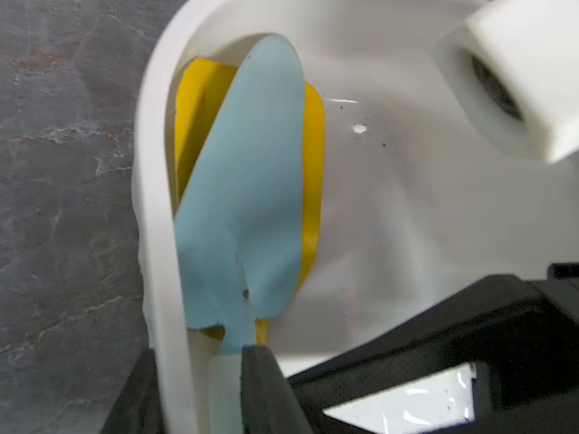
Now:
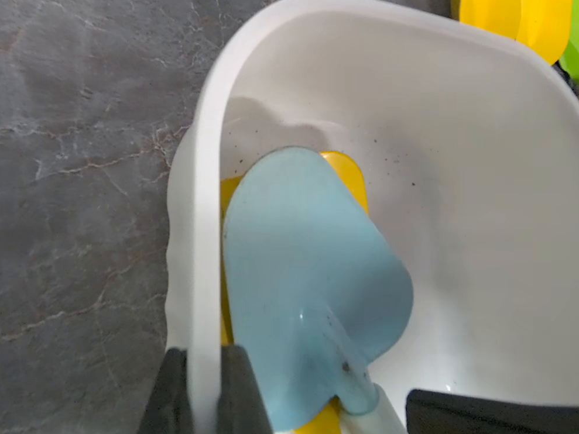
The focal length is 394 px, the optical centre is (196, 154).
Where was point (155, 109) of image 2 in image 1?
hidden
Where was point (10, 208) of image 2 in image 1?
[74, 201]
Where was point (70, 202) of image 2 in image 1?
[126, 196]
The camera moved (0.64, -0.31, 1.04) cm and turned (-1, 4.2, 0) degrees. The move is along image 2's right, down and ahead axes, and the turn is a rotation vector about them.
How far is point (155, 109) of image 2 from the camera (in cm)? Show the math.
In image 1: hidden, so can't triangulate
Estimated depth ≈ 15.7 cm
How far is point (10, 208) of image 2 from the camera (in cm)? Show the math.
In image 1: (74, 201)
Lens distortion: small
Without the rotation = (74, 201) rotated by (1, -4.2, 0) degrees = (42, 195)
Shift in x = 42 - 10 = 32 px
Pixels from centre = 42 - 196 = -154 px
Depth = (focal length × move right - pixels from centre × move ahead) / shift = (394 × 0.64 - (-154) × 1.04) / 32 = (252.16 - (-160.16)) / 32 = 412.32 / 32 = 12.9 cm
